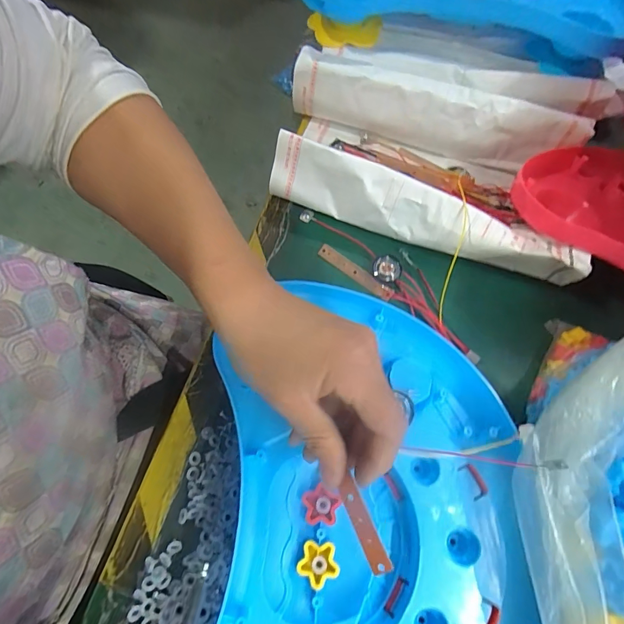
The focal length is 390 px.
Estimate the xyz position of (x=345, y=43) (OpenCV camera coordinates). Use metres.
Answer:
(0.038, -0.306, 0.447)

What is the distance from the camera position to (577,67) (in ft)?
1.335

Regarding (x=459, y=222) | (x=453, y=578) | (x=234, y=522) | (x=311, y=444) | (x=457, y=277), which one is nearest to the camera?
(x=311, y=444)

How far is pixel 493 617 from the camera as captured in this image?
0.242 meters

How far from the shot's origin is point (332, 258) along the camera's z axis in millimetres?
378

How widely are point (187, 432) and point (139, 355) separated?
84mm

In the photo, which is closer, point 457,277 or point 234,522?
point 234,522

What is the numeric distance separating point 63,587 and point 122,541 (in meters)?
0.040

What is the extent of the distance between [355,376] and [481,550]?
16.3cm

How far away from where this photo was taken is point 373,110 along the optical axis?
0.420 metres

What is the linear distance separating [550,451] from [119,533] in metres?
0.295

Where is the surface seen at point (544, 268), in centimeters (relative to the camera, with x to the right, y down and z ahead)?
(20.3, -3.8, 34.2)

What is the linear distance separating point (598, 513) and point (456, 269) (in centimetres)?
21.8

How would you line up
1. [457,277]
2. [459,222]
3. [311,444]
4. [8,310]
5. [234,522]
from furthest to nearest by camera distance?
[457,277] → [459,222] → [234,522] → [311,444] → [8,310]

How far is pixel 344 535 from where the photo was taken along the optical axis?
265 millimetres

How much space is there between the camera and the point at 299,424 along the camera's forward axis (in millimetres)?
223

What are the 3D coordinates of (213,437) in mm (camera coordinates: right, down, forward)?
(-77, 98, 307)

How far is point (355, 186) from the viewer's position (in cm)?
36.8

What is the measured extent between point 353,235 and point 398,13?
0.282 meters

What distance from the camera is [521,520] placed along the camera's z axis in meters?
0.235

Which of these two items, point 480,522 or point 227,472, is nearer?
point 480,522

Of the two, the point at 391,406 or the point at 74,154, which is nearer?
the point at 391,406

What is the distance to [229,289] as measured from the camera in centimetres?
22.6
